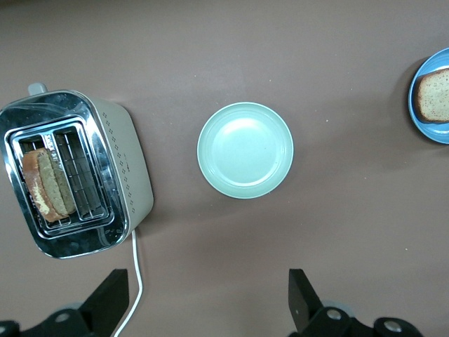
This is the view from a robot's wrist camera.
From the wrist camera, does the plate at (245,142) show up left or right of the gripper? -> Right.
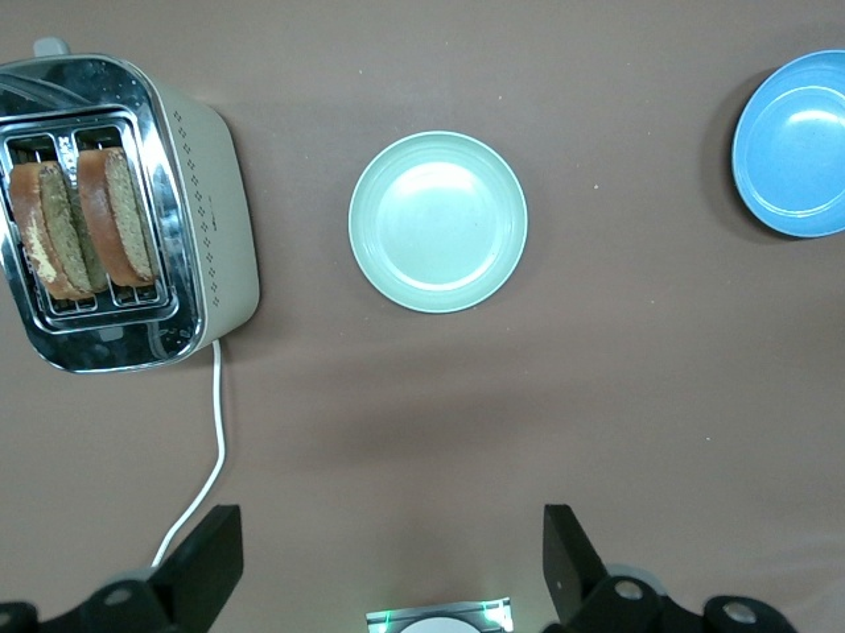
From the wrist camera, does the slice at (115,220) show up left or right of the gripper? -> Left.
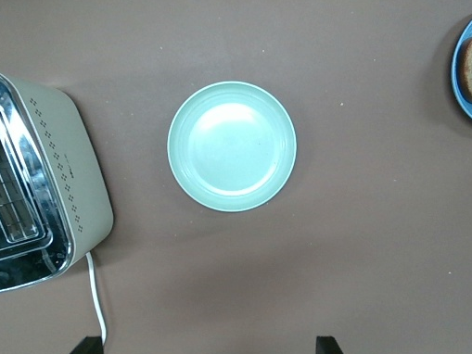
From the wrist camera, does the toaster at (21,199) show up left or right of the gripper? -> Left.
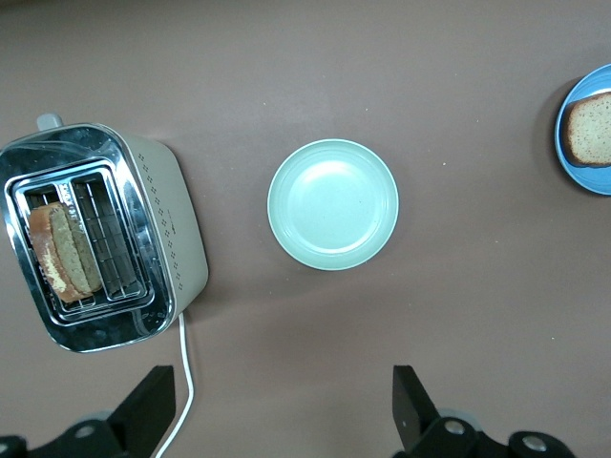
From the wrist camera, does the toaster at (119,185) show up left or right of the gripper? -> Left.
